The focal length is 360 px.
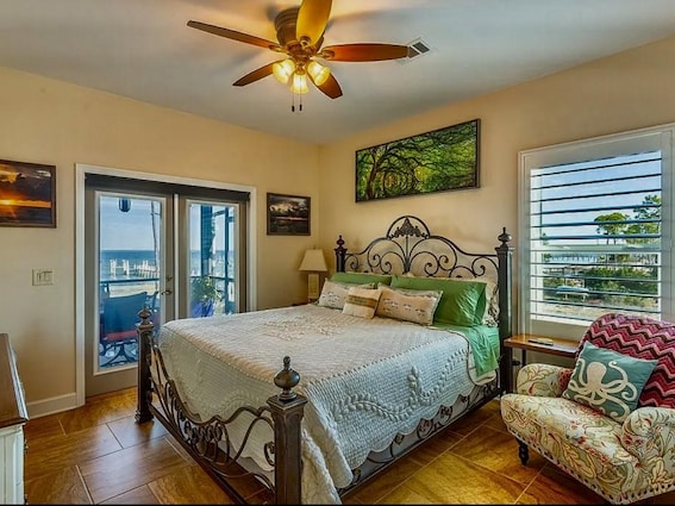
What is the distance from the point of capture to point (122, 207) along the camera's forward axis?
3.46 meters

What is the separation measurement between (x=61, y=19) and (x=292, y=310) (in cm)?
264

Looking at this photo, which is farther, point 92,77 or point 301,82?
point 92,77

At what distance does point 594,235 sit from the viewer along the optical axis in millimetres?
2588

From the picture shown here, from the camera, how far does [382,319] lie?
3.01m

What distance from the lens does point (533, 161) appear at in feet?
9.57

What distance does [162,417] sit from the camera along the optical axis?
2555mm

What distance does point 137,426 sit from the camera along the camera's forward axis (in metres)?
2.68

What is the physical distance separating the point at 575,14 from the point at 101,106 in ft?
11.9

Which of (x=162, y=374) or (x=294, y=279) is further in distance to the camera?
(x=294, y=279)

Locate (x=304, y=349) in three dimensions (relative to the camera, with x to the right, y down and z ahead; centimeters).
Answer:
(-19, 57, 213)

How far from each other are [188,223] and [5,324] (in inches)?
65.1

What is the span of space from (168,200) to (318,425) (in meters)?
2.97

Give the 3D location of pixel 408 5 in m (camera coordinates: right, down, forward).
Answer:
(0.41, -1.40, 2.03)

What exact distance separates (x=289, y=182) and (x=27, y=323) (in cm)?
288

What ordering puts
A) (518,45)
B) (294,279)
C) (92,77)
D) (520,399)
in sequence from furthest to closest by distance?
1. (294,279)
2. (92,77)
3. (518,45)
4. (520,399)

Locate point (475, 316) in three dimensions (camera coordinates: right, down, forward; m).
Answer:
(1.10, 0.50, 2.83)

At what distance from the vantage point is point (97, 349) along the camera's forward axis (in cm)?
334

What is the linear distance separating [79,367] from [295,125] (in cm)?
311

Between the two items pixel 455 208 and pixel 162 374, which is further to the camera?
pixel 455 208

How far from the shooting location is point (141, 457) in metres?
2.27

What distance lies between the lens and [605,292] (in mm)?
2552

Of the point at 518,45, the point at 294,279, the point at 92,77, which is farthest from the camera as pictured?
the point at 294,279
